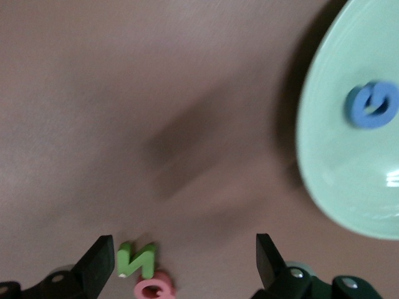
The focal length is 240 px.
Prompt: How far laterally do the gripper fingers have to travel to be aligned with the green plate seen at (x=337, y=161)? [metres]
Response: 0.110 metres to the right, roughly.

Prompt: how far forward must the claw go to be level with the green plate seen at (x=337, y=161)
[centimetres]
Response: Something like 1.6 centimetres.

